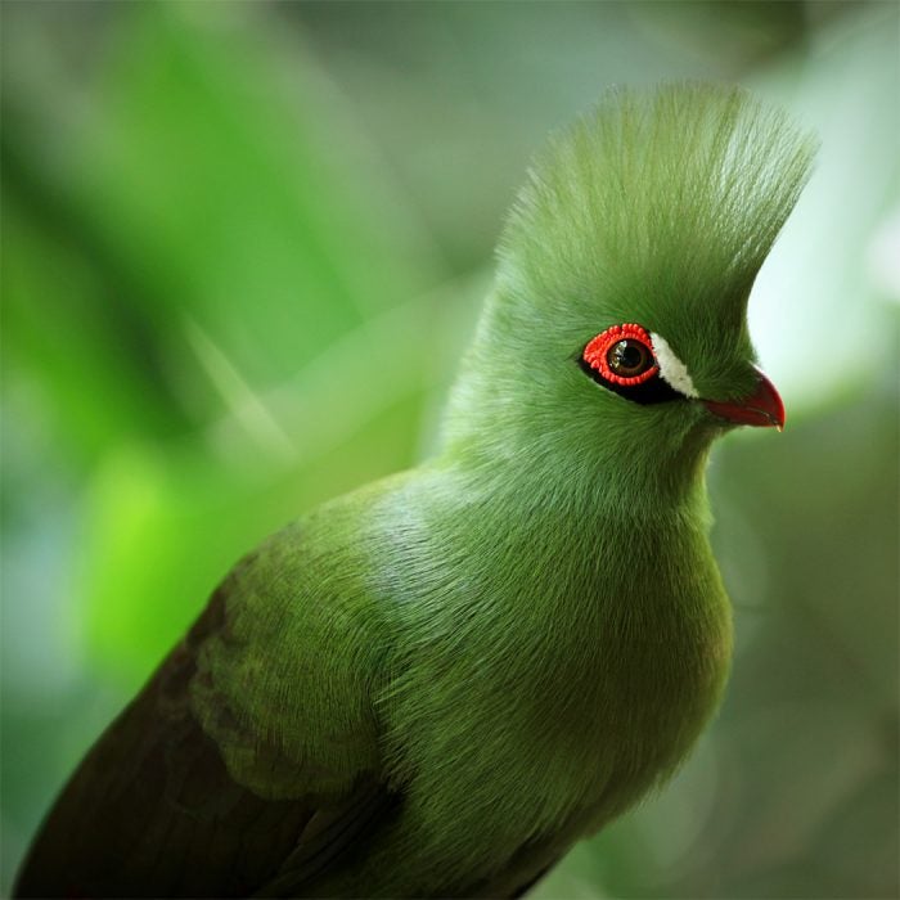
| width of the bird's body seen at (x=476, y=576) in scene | 9.4 centimeters |
